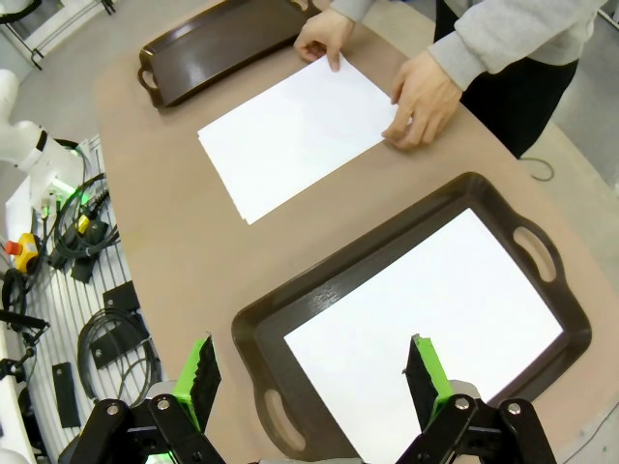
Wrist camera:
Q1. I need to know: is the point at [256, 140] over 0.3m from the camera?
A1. yes

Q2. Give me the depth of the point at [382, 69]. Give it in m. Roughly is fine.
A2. 0.56m

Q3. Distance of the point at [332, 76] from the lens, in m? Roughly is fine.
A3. 0.57m

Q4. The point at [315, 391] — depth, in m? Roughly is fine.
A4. 0.39m

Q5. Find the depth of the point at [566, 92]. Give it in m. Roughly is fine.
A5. 1.49m

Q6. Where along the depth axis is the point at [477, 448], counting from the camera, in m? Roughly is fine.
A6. 0.08m

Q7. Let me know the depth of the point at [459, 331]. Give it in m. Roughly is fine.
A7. 0.39m

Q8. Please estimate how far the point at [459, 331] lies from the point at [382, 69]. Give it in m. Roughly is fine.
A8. 0.45m

